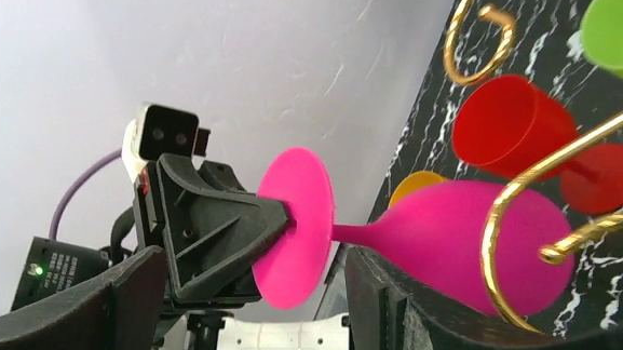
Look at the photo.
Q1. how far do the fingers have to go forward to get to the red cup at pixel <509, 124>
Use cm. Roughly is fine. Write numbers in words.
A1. twenty-three centimetres

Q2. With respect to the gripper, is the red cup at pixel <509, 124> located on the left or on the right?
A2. right

